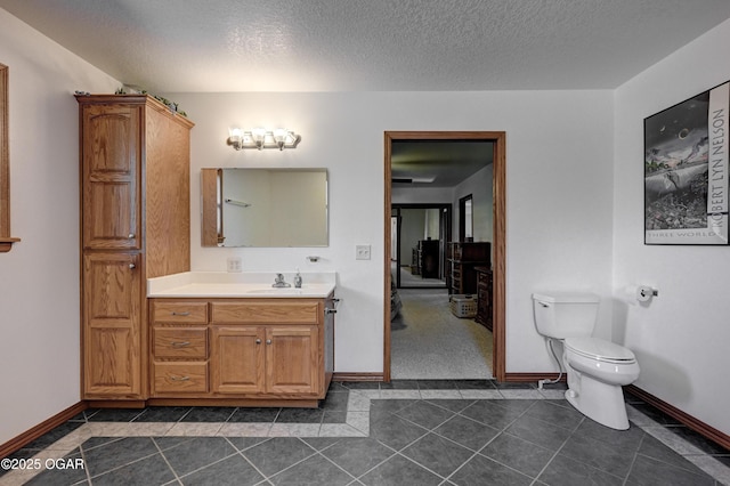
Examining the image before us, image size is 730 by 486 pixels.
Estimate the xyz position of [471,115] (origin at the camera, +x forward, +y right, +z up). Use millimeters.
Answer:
(2758, 889, 1060)

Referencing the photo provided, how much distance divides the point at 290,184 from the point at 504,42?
1.83 meters

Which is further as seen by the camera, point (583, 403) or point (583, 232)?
point (583, 232)

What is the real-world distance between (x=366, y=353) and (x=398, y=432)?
31.2 inches

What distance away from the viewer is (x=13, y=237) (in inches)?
72.4

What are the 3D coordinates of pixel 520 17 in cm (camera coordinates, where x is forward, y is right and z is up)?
(185, 87, 126)

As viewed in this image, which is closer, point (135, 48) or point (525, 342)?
point (135, 48)

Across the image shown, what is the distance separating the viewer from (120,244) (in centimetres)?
223

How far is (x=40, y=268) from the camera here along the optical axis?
79.0 inches

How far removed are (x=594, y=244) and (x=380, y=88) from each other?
2188 mm

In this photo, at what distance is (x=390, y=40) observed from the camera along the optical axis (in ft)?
6.75

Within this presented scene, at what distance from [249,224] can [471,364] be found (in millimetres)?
2391

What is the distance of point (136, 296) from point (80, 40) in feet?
5.42

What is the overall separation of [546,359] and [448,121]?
214cm

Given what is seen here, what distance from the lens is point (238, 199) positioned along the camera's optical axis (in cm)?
278

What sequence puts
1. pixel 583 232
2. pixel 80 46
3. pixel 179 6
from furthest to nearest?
1. pixel 583 232
2. pixel 80 46
3. pixel 179 6

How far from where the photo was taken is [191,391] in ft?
7.43

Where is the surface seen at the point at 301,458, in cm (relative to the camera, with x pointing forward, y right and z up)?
(181, -35, -117)

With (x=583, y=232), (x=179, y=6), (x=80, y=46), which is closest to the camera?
(x=179, y=6)

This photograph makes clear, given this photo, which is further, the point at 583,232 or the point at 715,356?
the point at 583,232

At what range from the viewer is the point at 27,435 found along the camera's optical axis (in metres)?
1.91

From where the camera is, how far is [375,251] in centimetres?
276

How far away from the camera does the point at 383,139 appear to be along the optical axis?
275cm
